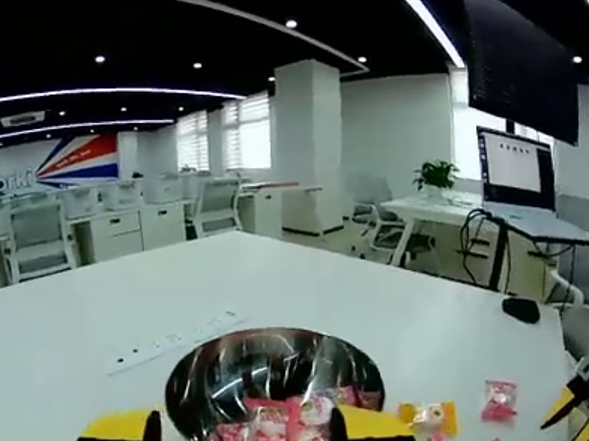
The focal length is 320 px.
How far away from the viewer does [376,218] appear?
269.2 cm

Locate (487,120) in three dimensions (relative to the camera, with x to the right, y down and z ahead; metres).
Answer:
(2.835, -1.510, 3.830)

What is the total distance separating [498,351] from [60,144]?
299.31 inches

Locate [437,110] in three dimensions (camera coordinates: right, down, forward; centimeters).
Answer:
(220.3, -170.0, 426.2)

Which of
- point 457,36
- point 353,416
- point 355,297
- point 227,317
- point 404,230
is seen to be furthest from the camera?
point 457,36

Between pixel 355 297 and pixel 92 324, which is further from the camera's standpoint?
pixel 355 297

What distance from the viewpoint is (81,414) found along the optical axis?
26.6cm

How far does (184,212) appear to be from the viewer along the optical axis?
100.35 inches

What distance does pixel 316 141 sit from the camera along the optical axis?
418.5cm

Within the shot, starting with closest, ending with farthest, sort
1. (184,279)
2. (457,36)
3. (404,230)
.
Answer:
1. (184,279)
2. (404,230)
3. (457,36)

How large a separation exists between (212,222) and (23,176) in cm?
586.9

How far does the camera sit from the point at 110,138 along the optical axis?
5.78 metres

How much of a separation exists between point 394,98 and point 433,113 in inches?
27.28

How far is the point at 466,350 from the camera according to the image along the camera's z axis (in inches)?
17.24

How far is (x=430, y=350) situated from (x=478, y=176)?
14.652ft

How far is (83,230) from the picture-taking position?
6.753 ft

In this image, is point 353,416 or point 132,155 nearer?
point 353,416

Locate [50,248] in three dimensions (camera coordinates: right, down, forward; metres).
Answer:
(-1.639, 0.142, 1.679)

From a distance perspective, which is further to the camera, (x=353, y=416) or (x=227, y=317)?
(x=227, y=317)

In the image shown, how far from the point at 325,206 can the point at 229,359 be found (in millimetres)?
4163

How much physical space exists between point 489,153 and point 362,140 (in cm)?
447.5

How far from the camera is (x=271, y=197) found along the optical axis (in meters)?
3.27

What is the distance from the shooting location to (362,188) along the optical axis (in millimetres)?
3223
